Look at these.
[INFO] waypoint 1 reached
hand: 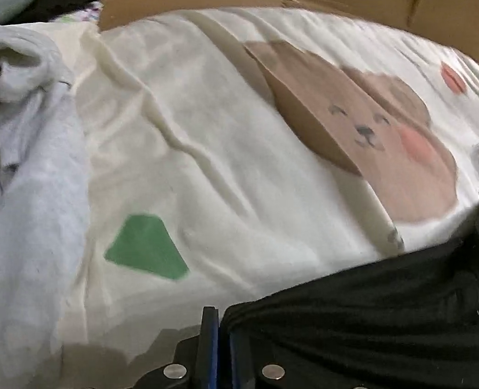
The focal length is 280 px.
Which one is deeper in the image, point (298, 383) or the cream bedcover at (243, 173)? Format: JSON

{"estimate": "cream bedcover at (243, 173)"}

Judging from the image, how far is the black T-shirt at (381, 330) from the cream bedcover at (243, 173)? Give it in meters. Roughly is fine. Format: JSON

{"estimate_m": 0.14}

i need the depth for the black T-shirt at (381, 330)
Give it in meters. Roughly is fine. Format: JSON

{"estimate_m": 0.13}

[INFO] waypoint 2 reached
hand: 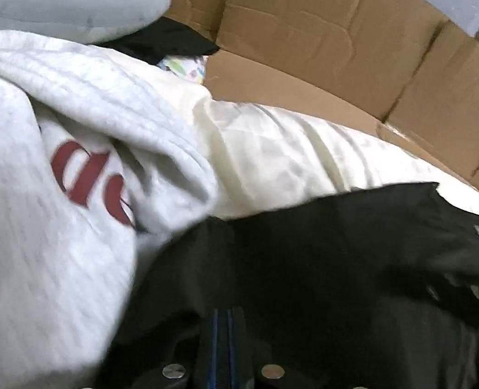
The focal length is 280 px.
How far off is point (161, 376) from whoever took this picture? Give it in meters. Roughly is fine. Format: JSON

{"estimate_m": 0.07}

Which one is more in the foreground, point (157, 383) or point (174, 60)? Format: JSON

{"estimate": "point (157, 383)"}

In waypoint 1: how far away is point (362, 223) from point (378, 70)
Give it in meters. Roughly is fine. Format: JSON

{"estimate_m": 0.21}

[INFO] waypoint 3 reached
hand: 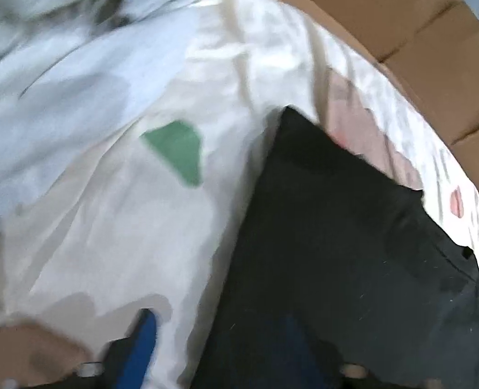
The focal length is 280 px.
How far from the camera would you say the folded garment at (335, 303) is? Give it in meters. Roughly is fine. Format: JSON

{"estimate_m": 0.21}

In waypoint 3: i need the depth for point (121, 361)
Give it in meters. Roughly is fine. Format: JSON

{"estimate_m": 0.07}

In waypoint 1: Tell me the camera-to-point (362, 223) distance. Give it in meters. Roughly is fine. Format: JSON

{"estimate_m": 0.20}

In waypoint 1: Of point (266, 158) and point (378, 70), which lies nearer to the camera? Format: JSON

{"estimate": "point (266, 158)"}

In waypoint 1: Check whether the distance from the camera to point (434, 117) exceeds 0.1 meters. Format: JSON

{"estimate": true}

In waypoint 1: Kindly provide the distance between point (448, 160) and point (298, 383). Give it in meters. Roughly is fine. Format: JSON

{"estimate_m": 0.29}

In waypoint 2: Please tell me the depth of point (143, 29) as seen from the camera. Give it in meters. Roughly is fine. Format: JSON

{"estimate_m": 0.28}

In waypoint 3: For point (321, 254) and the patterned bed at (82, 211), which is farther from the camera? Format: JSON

{"estimate": "point (321, 254)"}

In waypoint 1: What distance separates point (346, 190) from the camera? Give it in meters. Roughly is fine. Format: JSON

{"estimate_m": 0.21}

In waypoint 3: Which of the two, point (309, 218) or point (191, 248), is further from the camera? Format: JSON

{"estimate": "point (309, 218)"}

